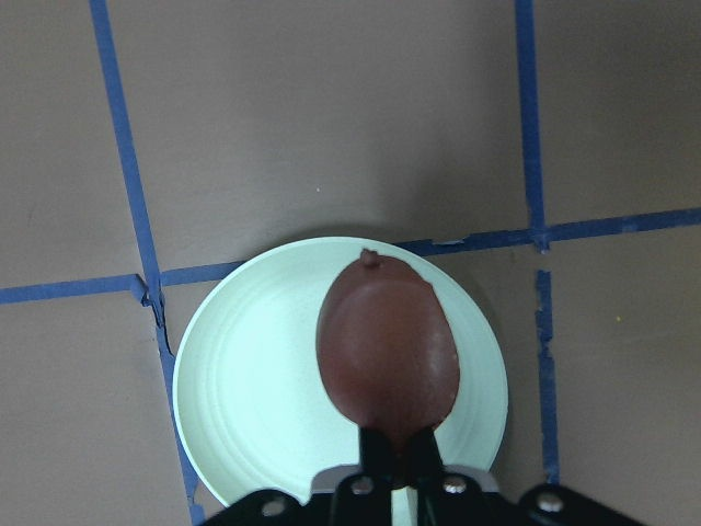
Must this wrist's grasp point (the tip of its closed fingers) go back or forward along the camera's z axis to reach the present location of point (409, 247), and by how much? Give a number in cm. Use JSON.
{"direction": "forward", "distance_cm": 15.3}

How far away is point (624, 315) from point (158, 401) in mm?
306

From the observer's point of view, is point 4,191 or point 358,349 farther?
point 4,191

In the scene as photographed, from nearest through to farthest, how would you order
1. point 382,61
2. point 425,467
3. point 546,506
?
point 546,506, point 425,467, point 382,61

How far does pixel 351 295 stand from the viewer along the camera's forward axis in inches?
6.73

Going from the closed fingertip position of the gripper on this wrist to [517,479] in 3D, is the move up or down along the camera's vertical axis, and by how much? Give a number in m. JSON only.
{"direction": "down", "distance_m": 0.085}

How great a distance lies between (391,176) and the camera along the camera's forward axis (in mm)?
306

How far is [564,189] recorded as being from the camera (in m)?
0.302

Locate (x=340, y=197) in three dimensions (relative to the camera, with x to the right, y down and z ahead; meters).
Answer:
(-0.008, -0.041, 0.310)

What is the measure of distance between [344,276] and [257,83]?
168mm

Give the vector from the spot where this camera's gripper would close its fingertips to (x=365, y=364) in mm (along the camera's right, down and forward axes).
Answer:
(-9, -26, 0)

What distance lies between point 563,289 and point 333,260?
0.143 meters

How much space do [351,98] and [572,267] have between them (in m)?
0.168

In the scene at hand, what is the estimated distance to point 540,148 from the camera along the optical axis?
0.298 metres

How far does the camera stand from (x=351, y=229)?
31.3 centimetres

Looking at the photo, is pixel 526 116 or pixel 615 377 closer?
pixel 526 116

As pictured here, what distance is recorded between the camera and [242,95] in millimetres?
302

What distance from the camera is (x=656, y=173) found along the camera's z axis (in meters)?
0.297

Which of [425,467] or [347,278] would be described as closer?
[425,467]

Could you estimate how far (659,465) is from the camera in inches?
12.96

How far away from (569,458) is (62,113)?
38.7cm

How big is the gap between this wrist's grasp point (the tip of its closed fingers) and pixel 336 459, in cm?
19.1

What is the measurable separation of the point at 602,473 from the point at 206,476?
25.6cm

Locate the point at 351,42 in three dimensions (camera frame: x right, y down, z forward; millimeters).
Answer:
(-1, -129, 293)

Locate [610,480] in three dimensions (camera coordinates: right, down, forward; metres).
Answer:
(0.169, 0.142, 0.333)

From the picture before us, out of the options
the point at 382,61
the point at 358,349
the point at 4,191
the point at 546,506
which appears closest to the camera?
the point at 546,506

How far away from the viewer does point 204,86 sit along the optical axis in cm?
30.2
